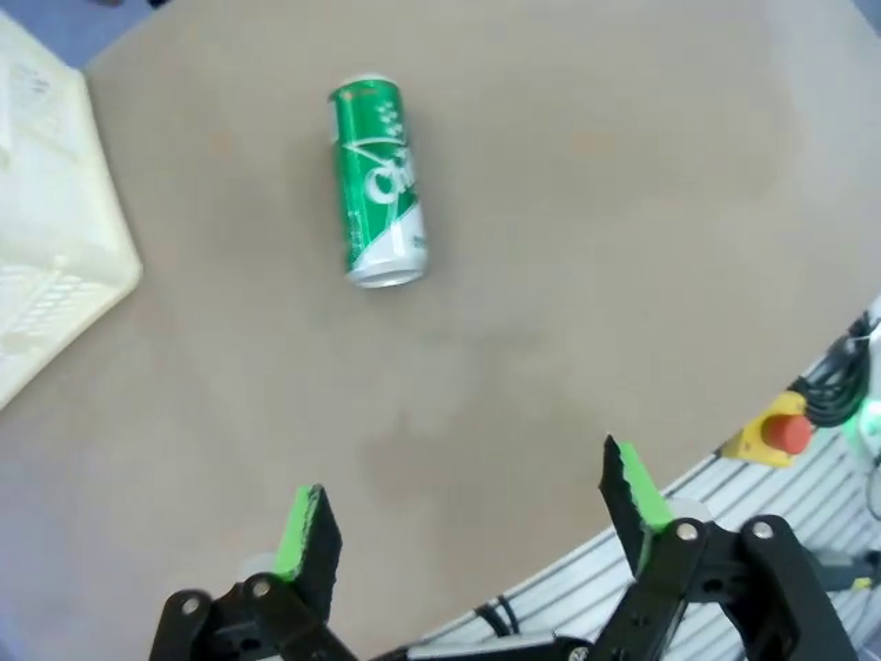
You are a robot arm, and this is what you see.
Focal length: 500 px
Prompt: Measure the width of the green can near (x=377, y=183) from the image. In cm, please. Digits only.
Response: 4.8

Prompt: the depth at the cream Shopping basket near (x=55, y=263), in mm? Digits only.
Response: 240

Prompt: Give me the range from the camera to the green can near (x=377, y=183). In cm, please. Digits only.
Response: 28.8

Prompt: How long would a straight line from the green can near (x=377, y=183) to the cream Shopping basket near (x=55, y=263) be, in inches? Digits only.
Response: 8.3

